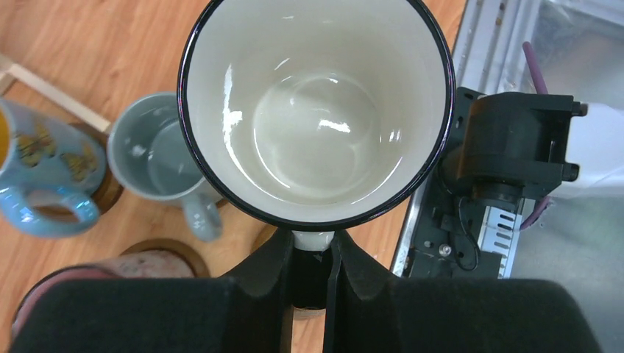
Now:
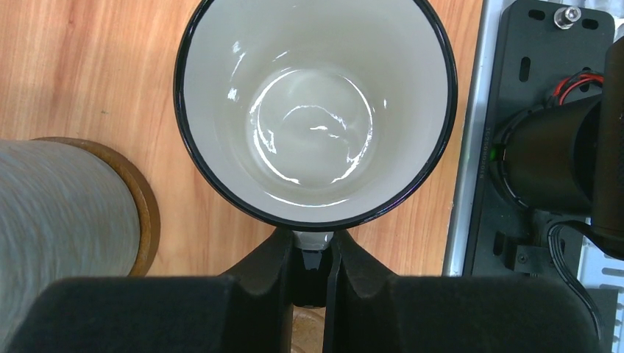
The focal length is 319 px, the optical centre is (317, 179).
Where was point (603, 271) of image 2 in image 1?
[495, 243]
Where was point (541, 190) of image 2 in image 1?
[454, 178]
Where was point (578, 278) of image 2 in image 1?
[478, 244]
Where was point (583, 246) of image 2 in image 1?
[485, 227]
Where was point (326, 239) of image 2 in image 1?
moved
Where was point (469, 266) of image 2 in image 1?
[417, 224]
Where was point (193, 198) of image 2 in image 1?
hidden
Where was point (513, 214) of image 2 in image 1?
[445, 199]
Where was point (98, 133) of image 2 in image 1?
hidden
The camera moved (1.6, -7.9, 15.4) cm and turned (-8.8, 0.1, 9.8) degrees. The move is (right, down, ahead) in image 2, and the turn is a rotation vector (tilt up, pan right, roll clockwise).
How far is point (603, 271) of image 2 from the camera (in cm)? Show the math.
In image 1: (495, 243)
Lens distortion: small
Without the rotation = (495, 243) rotated by (8.8, -0.1, -9.8) degrees = (496, 163)
Disparity in y = 163 − 271 = -108 px
Pixels from centre = 163 − 179 = -16 px
Depth = (focal length × move down − pixels from centre × move ahead) / disparity = (319 × (-7.9) − (-16) × 15.4) / (-108) = (-2520.1 − (-246.4)) / (-108) = -2273.7 / (-108) = 21.1 cm
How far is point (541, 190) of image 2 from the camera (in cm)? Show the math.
In image 1: (454, 178)
Lens distortion: small
Without the rotation = (454, 178) rotated by (8.8, -0.1, -9.8) degrees = (449, 105)
Disparity in x = 449 − 541 = -92 px
Pixels from centre = 449 − 317 = 132 px
Depth = (focal length × move right − pixels from centre × move ahead) / disparity = (319 × 1.6 − 132 × 15.4) / (-92) = (510.4 − 2032.8) / (-92) = -1522.4 / (-92) = 16.5 cm
